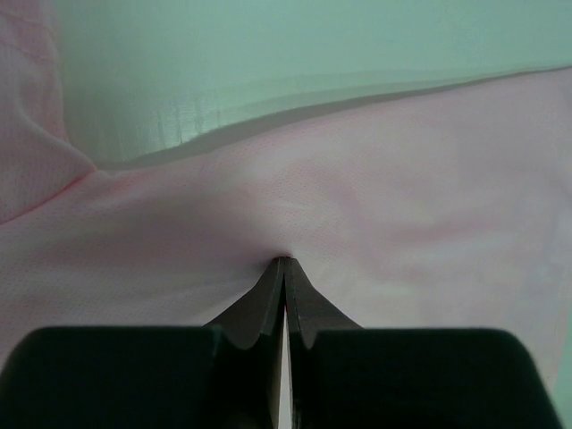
Between the spot at (386, 141) and the spot at (146, 147), the object deeper in the scene is the spot at (386, 141).
Of the spot at (229, 253) and the spot at (417, 87), the one with the larger depth is the spot at (417, 87).
The t-shirt @ (401, 179) sits 16.8 centimetres from the camera.
The estimated depth of the spot at (255, 315) from the camera is 8.3 centimetres.
